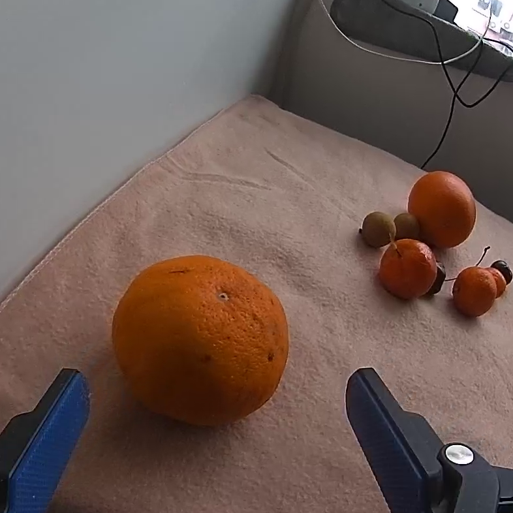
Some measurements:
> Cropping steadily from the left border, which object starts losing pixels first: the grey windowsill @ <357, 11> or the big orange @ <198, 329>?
the big orange
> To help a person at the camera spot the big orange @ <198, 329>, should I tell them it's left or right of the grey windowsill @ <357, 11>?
left
